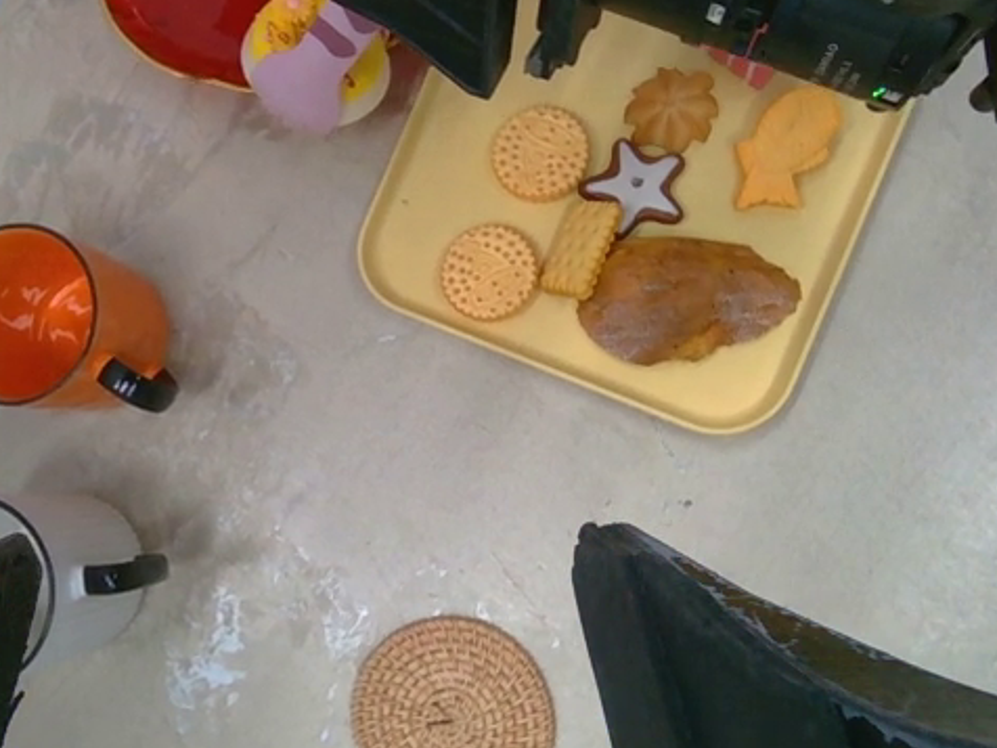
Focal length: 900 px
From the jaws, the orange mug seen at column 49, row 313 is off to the left as seen in the photo.
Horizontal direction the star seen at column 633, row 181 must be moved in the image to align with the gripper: left.
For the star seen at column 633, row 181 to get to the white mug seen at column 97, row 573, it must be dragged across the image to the left.
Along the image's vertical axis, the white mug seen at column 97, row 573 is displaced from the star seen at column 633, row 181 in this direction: down.
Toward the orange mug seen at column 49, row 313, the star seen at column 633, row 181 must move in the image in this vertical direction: down.
